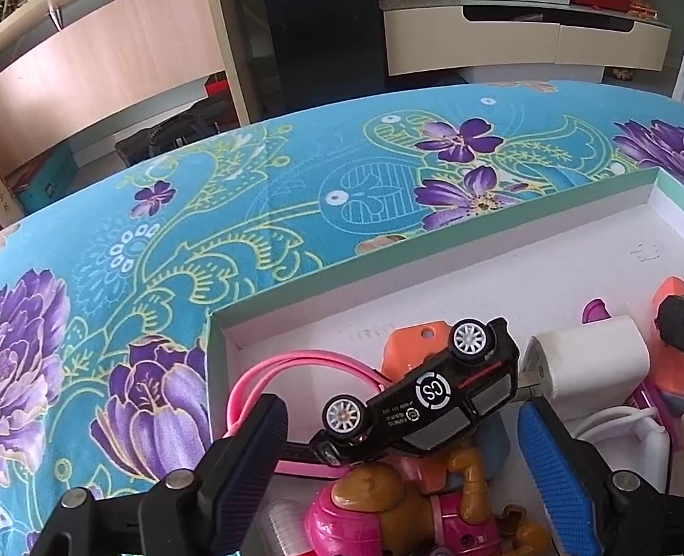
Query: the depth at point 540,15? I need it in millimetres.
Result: 1036 millimetres
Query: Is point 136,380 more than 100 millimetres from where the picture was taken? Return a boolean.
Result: True
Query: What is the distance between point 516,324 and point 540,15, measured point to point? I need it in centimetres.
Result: 140.9 centimetres
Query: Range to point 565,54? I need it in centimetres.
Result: 113.3 centimetres
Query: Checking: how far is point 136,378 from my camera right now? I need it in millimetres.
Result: 198 millimetres
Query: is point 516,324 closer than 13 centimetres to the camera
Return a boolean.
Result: False
